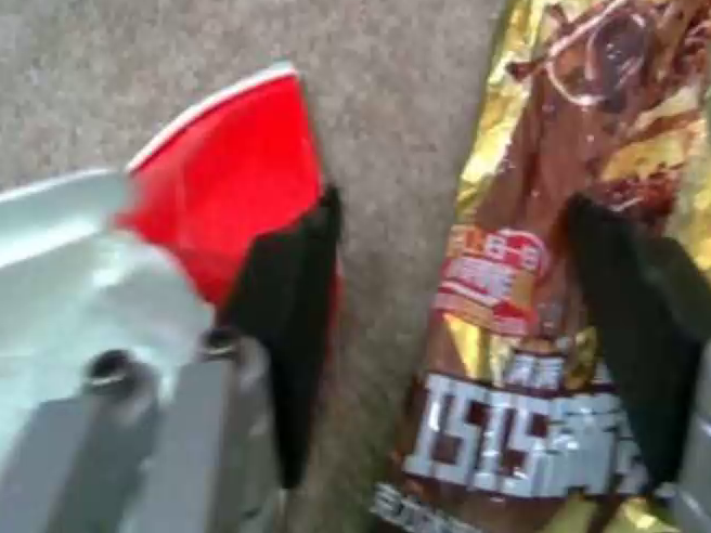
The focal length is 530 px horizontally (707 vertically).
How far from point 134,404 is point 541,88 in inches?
4.57

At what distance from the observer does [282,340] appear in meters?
0.09

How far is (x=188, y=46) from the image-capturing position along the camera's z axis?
20.0 cm

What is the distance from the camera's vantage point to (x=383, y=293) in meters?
0.14

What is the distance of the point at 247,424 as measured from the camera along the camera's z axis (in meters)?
0.08

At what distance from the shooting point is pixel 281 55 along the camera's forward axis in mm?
186

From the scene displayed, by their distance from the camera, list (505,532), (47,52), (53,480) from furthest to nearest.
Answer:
(47,52) → (505,532) → (53,480)

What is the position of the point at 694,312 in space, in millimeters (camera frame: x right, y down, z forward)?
(55, 6, 80)

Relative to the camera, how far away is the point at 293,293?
93 mm

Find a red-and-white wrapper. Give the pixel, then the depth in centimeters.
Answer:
(221, 169), 15.4 centimeters

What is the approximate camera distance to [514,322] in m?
0.12

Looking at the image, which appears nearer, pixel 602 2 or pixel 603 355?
pixel 603 355

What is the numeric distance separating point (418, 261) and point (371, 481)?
44 millimetres

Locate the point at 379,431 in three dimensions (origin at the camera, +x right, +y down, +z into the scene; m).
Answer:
(0.006, 0.030, 0.132)

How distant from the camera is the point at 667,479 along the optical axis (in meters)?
0.09

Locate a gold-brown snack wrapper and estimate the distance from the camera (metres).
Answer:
[641,91], 0.130 metres

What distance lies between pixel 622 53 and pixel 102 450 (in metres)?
0.14

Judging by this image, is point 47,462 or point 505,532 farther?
point 505,532

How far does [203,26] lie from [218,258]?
0.09 meters
